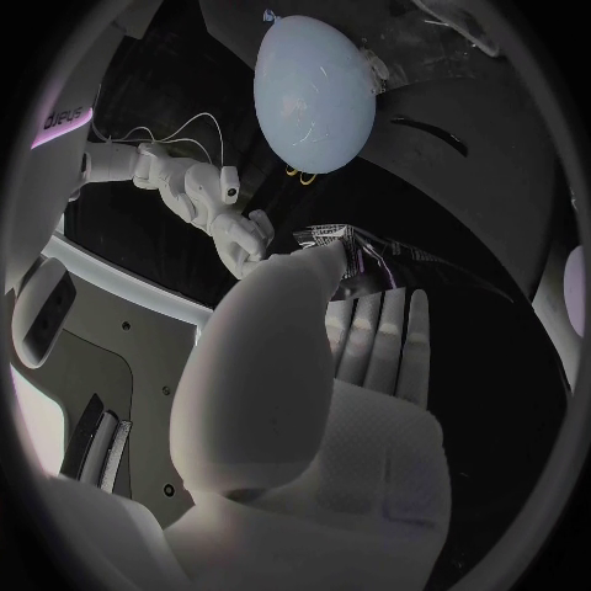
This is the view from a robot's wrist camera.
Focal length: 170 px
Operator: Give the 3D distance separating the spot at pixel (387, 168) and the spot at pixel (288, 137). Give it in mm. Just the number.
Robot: 274
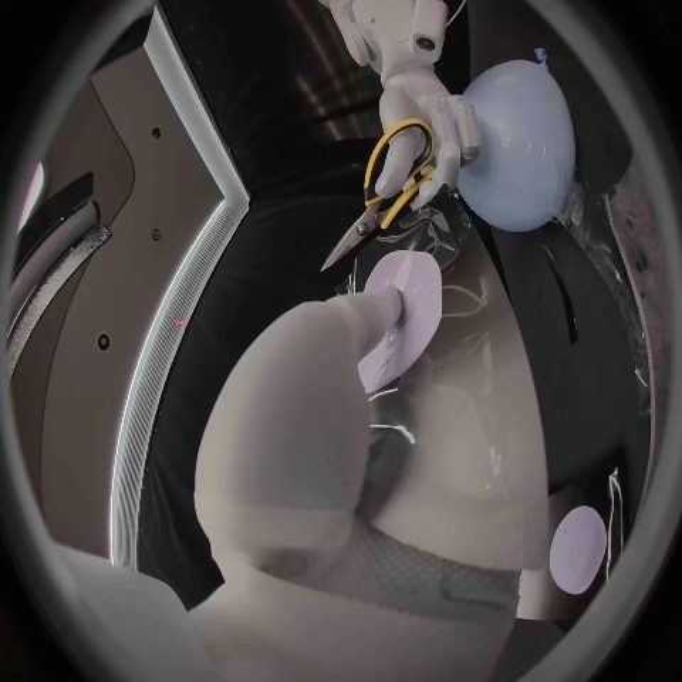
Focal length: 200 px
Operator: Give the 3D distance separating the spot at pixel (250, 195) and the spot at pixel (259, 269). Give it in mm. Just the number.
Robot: 858
